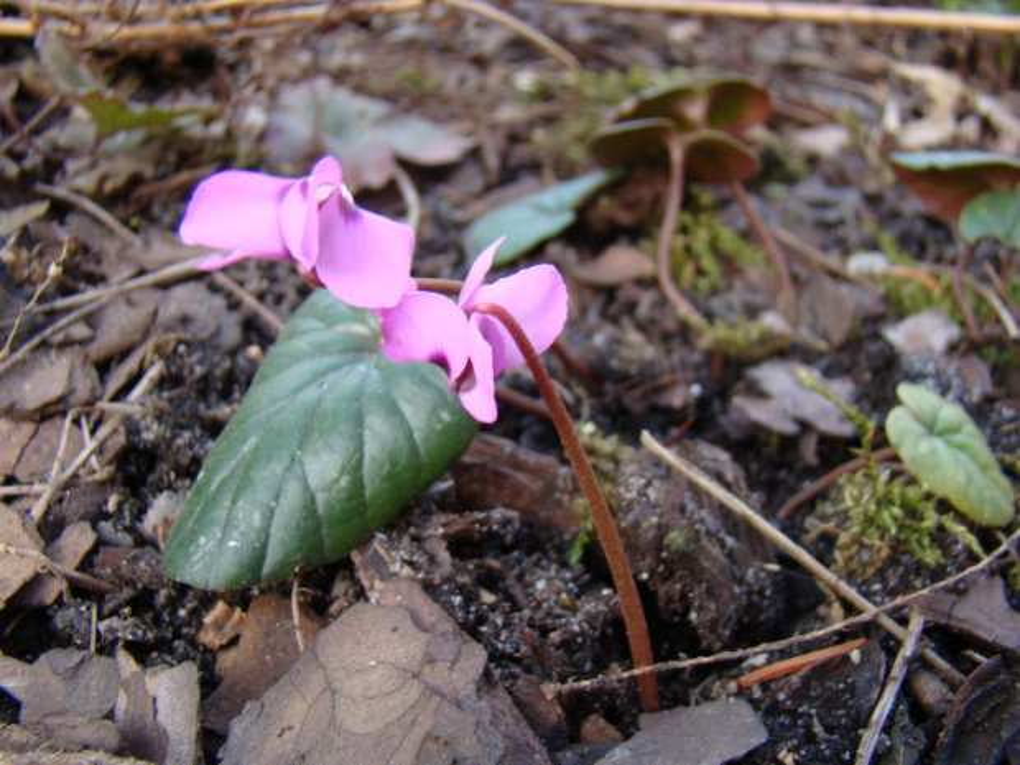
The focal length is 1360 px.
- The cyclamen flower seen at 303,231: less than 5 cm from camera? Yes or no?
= no
